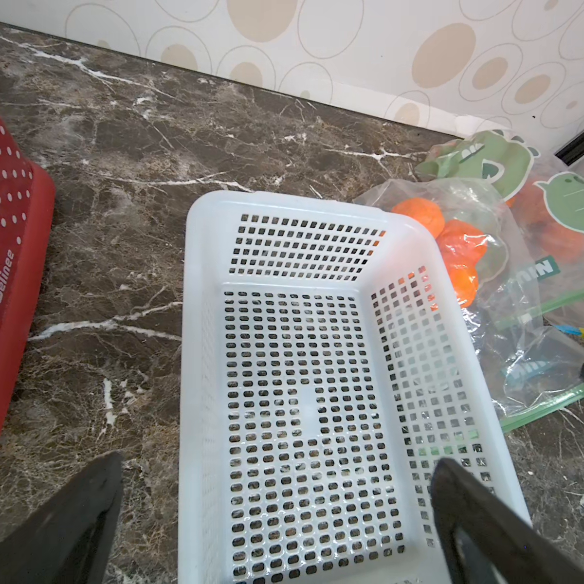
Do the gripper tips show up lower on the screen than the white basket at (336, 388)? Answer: Yes.
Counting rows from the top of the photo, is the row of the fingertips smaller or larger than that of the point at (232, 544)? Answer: The row number is smaller for the fingertips.
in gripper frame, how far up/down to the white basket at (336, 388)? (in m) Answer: The up/down offset of the white basket at (336, 388) from the tool axis, in the gripper frame, is 0.163 metres down.
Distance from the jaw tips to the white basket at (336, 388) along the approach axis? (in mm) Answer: Roughly 213 millimetres ahead of the tips.
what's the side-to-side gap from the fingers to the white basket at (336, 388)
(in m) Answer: Roughly 0.070 metres to the right for the white basket at (336, 388).
